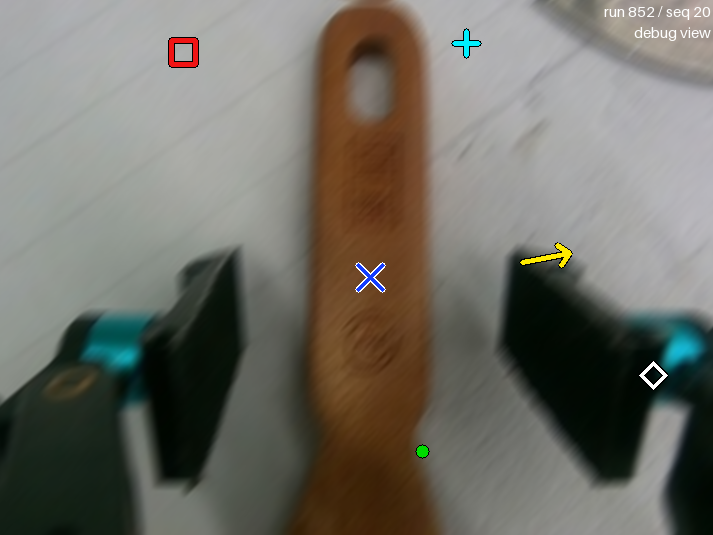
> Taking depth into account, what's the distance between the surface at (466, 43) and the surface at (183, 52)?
6.9 centimeters
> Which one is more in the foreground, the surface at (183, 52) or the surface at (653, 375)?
The surface at (653, 375)
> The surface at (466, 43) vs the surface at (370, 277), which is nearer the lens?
The surface at (370, 277)
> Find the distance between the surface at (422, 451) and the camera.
10.5 centimeters
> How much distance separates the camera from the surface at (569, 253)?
11.4 centimeters
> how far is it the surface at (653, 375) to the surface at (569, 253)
5.3 centimeters
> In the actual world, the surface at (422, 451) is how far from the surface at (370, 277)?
3.9 centimeters
